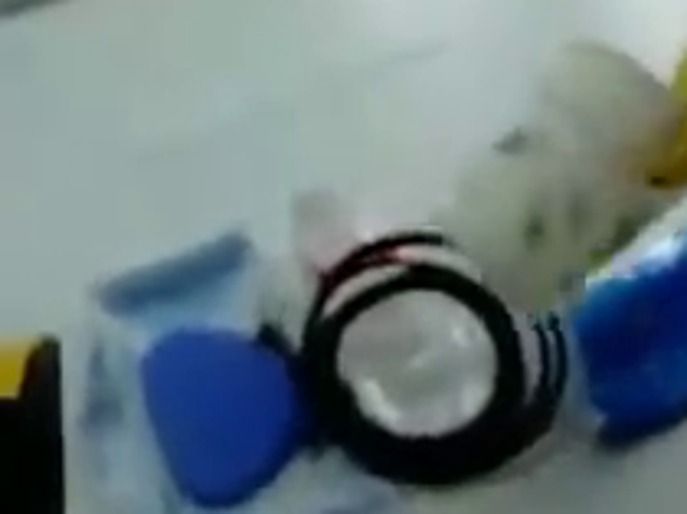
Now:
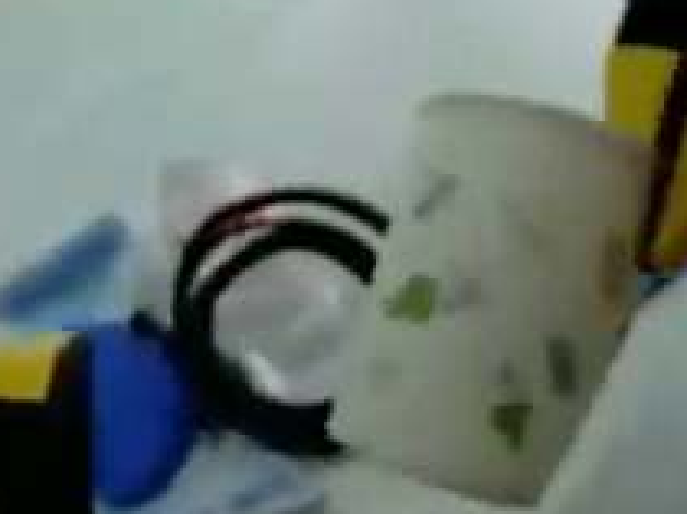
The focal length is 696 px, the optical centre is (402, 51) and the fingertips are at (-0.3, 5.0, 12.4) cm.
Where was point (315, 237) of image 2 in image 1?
[445, 281]
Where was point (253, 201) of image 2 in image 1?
[388, 240]
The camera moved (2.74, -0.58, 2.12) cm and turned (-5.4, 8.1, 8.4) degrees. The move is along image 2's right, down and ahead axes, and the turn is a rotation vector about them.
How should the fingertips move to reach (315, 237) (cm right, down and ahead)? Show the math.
In image 1: (445, 281)
Lens distortion: too large to triangulate
Estimated depth ≈ 27.6 cm
Right of the camera ≈ -3.6 cm
Down from the camera ≈ 7.6 cm
Offset = (right, down, depth) - fingertips = (-3.6, 7.6, 27.6) - (-0.3, 5.0, 12.4) = (-3.3, 2.6, 15.2) cm
If I closed now, would that point be between the fingertips? no
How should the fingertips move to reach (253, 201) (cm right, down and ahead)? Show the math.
In image 1: (388, 240)
Lens distortion: too large to triangulate
Estimated depth ≈ 26.8 cm
Right of the camera ≈ -5.9 cm
Down from the camera ≈ 6.0 cm
Offset = (right, down, depth) - fingertips = (-5.9, 6.0, 26.8) - (-0.3, 5.0, 12.4) = (-5.6, 1.0, 14.4) cm
If I closed now, would that point be between the fingertips? no
